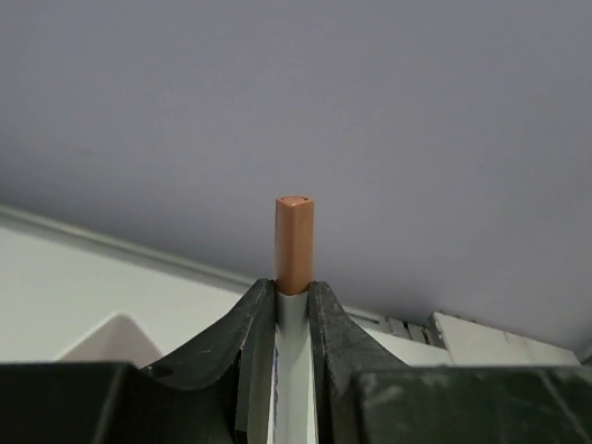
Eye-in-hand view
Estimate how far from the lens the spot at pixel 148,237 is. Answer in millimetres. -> Approximately 515 mm.
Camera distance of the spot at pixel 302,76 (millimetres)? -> It's roughly 430 mm from the lens.
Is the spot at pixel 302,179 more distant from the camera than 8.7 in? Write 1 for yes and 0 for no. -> 1
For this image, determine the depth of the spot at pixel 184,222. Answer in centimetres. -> The depth is 50.8 cm.
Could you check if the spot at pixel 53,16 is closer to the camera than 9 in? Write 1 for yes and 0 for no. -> 0
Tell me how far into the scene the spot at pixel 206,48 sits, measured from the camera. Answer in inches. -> Somewhere near 16.2 in.
